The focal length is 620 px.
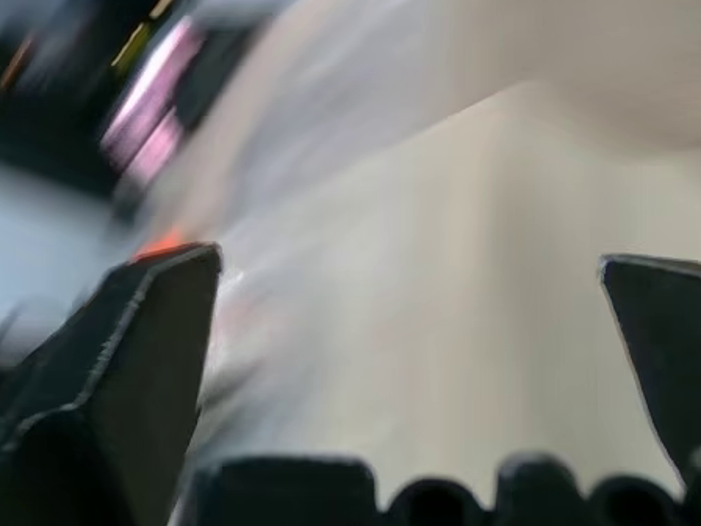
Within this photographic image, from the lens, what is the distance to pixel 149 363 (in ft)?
0.236

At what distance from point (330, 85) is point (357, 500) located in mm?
415

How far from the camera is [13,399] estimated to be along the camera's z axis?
2.45 inches

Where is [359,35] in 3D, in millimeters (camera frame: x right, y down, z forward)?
(6, -162, 435)

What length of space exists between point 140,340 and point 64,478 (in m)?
0.016

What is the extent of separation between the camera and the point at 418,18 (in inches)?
14.66

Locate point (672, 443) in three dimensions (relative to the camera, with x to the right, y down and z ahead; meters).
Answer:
(0.043, 0.024, 0.083)

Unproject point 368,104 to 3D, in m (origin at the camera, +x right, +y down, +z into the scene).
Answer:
(0.011, -0.099, 0.381)

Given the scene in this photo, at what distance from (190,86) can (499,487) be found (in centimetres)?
73.9

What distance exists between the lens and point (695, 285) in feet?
0.258

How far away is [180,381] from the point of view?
0.268ft

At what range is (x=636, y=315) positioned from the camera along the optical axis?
94mm

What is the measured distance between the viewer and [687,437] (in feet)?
0.261

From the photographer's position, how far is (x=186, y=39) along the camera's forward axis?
0.723 m

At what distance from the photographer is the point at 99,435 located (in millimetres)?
62
